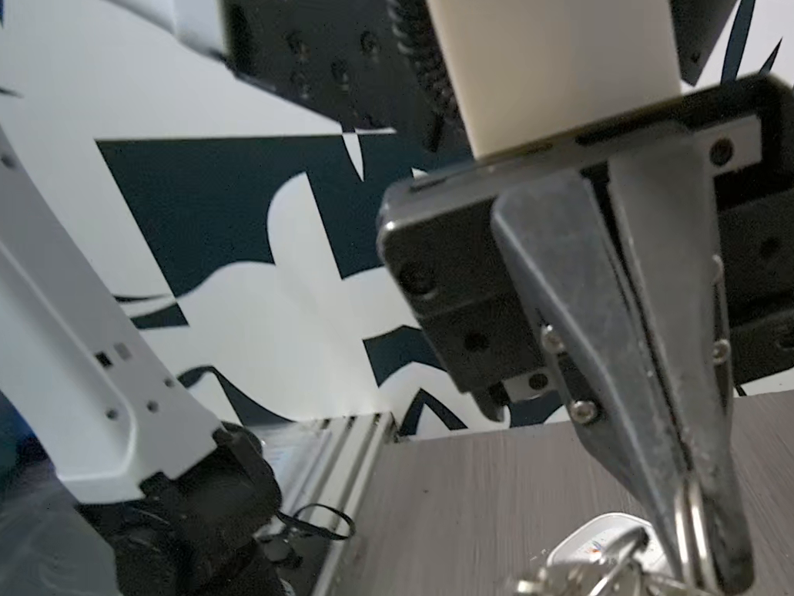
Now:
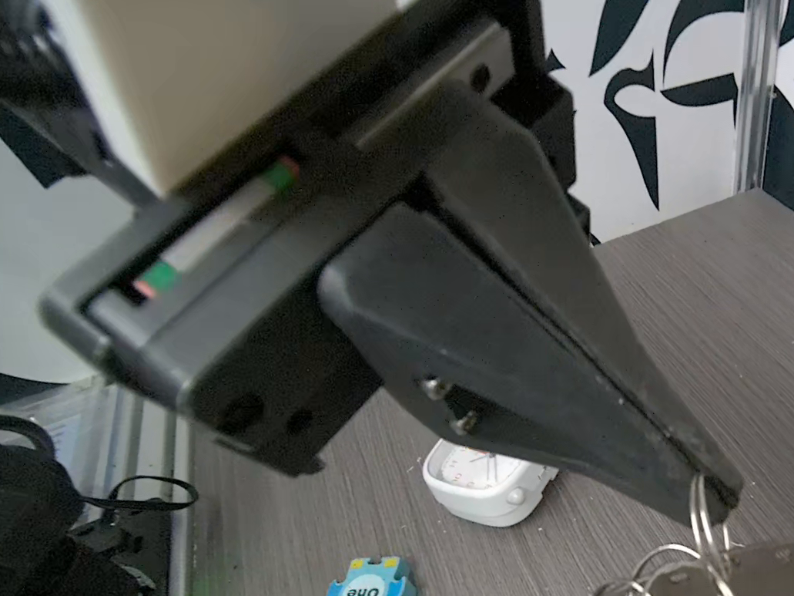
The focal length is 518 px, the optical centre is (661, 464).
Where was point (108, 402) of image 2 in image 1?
[318, 442]
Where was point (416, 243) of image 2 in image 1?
moved
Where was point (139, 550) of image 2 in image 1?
[296, 568]
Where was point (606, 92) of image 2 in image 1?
hidden
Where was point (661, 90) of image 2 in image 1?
out of view
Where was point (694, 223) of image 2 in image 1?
out of view
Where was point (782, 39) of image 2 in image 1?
out of view
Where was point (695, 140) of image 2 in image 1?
out of view
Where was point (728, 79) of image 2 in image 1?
out of view
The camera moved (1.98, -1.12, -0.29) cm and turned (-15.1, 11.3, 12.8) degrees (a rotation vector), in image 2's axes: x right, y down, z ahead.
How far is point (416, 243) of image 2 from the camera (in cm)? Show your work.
In image 1: it moved, so can't triangulate
Estimated depth ~ 8.6 cm
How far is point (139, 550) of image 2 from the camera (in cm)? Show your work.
In image 1: (296, 568)
Lens distortion: small
Corrected for the turn = (296, 568) rotated by (15.1, -11.3, -12.8) degrees = (161, 537)
Disparity in x = 161 - 139 = 22 px
Pixels from centre = 161 - 661 = -500 px
Depth = (focal length * move right - pixels from centre * move ahead) / disparity = (518 * 1.98 - (-500) * (-0.29)) / 22 = (1025.64 - 145) / 22 = 880.64 / 22 = 40.0 cm
